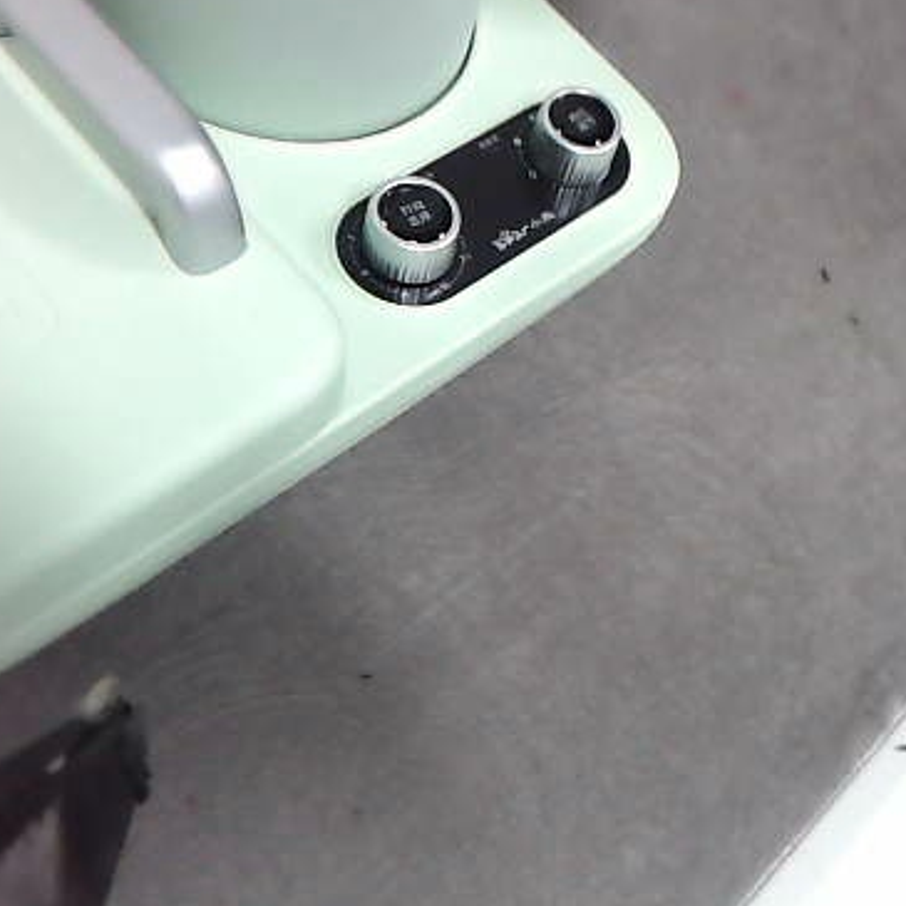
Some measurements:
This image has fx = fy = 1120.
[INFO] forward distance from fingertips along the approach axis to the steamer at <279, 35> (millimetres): 288
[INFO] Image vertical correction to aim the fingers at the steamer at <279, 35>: up
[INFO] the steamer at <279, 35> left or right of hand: left
